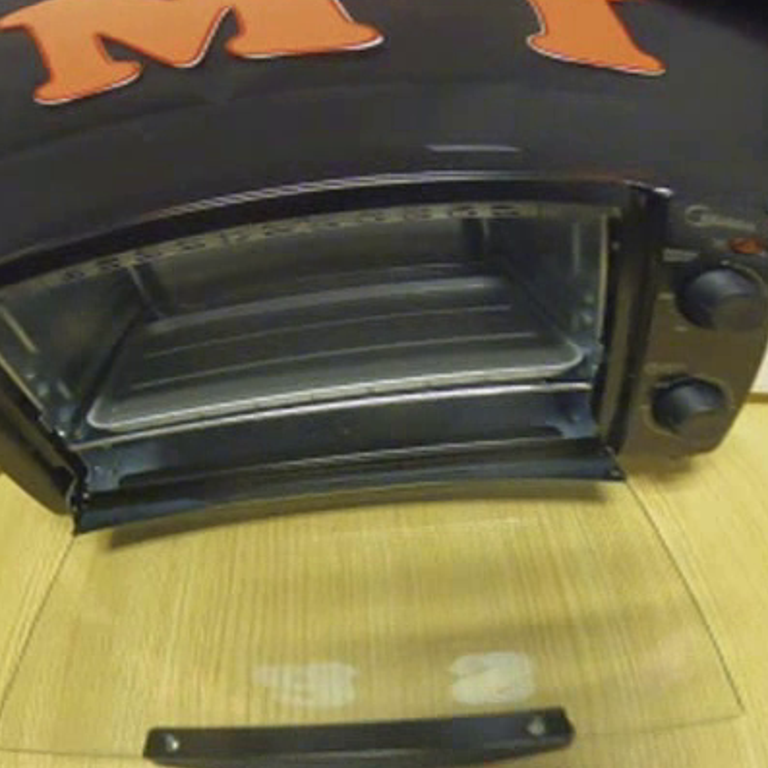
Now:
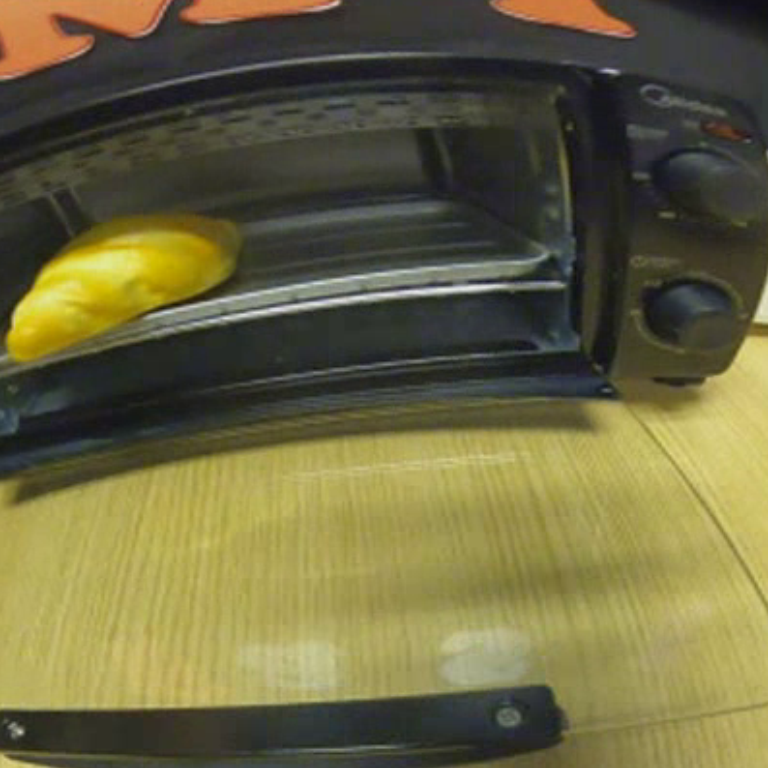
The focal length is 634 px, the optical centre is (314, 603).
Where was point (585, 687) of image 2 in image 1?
[586, 708]
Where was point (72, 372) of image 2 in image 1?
[169, 442]
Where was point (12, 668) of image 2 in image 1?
[127, 690]
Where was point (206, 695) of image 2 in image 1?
[298, 712]
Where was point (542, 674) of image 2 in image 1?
[553, 697]
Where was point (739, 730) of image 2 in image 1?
[697, 740]
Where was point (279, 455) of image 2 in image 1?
[345, 516]
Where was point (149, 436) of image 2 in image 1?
[239, 497]
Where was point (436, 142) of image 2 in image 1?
[481, 224]
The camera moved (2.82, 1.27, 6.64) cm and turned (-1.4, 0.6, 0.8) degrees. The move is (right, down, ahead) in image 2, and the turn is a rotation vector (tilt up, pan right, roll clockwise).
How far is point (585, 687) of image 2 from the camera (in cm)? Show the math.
Same point in image 1: (586, 708)
Lens distortion: too large to triangulate
Estimated depth ≈ 18.9 cm
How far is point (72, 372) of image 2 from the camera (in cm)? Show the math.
Same point in image 1: (169, 442)
Lens distortion: too large to triangulate
Estimated depth ≈ 25.8 cm
